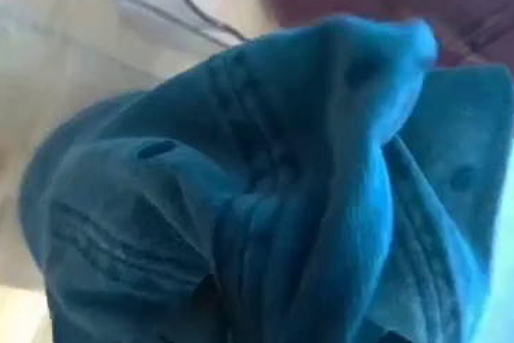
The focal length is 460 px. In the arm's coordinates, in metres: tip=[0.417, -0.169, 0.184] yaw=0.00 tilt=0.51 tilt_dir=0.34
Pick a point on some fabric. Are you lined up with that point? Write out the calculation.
Fabric: pixel (186, 197)
Going straight down, the gripper lands at: (87, 189)
Gap right in the image ≈ -0.017 m (measured in the arm's xy plane; from this camera angle, the point appears right of the landing spot)
Gap up in the image ≈ 0.023 m
Image right, in the arm's axes = (cos(yaw), sin(yaw)) = (cos(0.00), sin(0.00)) = (1.000, 0.000)
Image up, in the arm's axes = (-sin(yaw), cos(yaw)) = (0.000, 1.000)
Move = gap right × image right + gap up × image up = -0.017 × (1.000, 0.000) + 0.023 × (0.000, 1.000) = (-0.017, 0.023) m
Target = tip + move = (0.417, -0.169) + (-0.017, 0.023) = (0.400, -0.146) m
Distance to move = √((-0.017)² + 0.023²) = 0.029 m
Lined up (within 0.02 m)? 0.029 ≥ 0.02, so no
